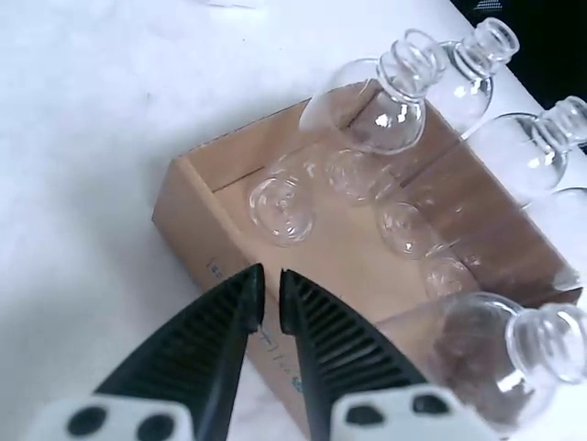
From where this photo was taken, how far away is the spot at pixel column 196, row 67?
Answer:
24.5 cm
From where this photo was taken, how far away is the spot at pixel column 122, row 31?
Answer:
23.2 cm
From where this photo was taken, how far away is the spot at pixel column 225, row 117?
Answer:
23.7 cm
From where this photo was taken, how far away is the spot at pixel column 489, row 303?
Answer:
12.7 cm
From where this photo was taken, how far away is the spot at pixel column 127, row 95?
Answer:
21.7 cm
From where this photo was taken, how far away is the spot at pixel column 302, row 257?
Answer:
22.1 cm
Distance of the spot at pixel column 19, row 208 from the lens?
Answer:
17.1 cm
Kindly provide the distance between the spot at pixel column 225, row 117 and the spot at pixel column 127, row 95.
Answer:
5.2 cm
